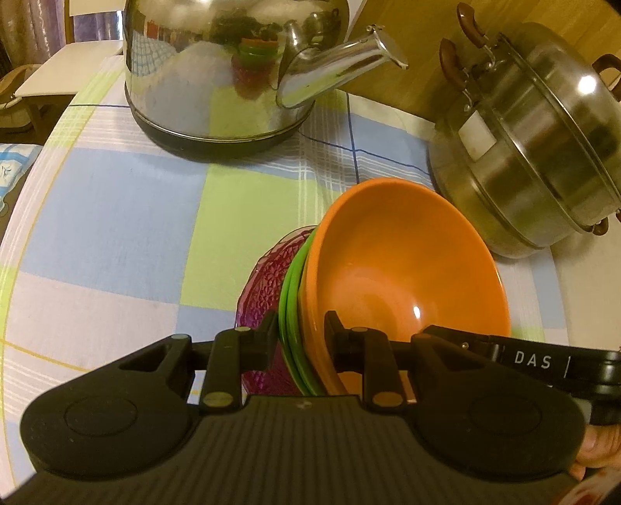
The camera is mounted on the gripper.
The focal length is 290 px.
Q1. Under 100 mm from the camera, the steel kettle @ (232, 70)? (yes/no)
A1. No

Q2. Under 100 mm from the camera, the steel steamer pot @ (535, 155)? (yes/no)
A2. No

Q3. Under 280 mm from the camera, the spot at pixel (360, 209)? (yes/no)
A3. Yes

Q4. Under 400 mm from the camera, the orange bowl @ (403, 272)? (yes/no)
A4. Yes

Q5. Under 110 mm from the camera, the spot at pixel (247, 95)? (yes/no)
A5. No

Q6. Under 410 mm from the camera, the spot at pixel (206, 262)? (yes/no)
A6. Yes

